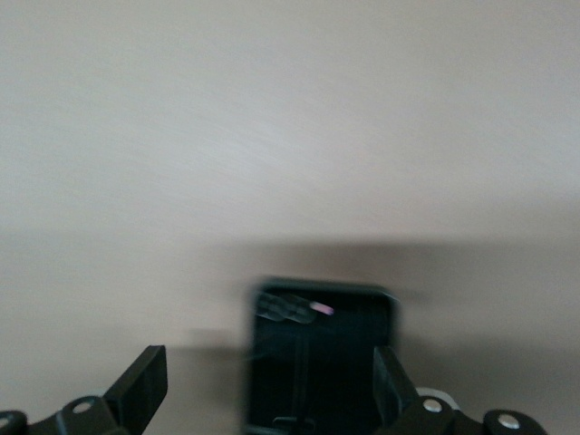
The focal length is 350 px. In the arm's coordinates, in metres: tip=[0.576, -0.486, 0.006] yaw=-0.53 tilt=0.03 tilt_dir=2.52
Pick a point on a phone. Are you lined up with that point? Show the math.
Phone: pixel (317, 331)
Where the gripper would land: (272, 348)
Offset right in the picture: about 0.022 m
Offset up in the picture: about 0.010 m
Picture right, in the arm's axes = (cos(yaw), sin(yaw)) = (cos(-0.53), sin(-0.53)) = (0.863, -0.506)
Picture up, in the arm's axes = (-sin(yaw), cos(yaw)) = (0.506, 0.863)
Move = offset right * picture right + offset up * picture up = 0.022 * (0.863, -0.506) + 0.010 * (0.506, 0.863) = (0.024, -0.003) m
Target = tip + move = (0.576, -0.486) + (0.024, -0.003) = (0.600, -0.489) m
Distance to move = sqrt(0.024^2 + (-0.003)^2) = 0.024 m
Lined up (within 0.02 m)? 0.024 >= 0.02, so no
